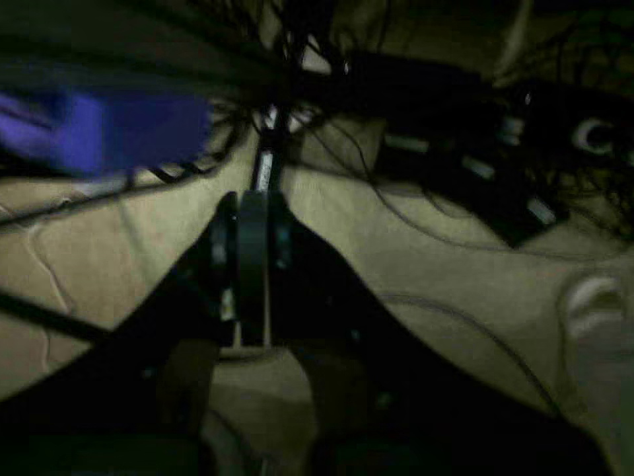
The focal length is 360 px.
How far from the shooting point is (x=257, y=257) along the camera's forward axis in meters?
0.090

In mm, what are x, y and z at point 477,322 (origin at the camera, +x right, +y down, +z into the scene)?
(215, 115, 511)

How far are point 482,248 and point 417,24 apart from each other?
0.890ft

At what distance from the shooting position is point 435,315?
51.4 cm

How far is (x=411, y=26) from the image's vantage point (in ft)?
1.271

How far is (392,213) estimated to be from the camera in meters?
0.469

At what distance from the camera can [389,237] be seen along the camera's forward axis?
1.578 feet

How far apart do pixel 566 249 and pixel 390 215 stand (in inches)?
8.35

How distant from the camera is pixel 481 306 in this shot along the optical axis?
0.503 m

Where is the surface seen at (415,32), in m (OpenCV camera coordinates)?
(0.102, -0.216, 0.389)

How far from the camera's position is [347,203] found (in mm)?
470

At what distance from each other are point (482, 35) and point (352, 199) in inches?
8.54

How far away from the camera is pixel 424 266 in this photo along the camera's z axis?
0.491 m

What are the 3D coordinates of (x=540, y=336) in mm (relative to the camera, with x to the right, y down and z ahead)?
(295, 131, 509)

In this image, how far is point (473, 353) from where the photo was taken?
52.7 cm
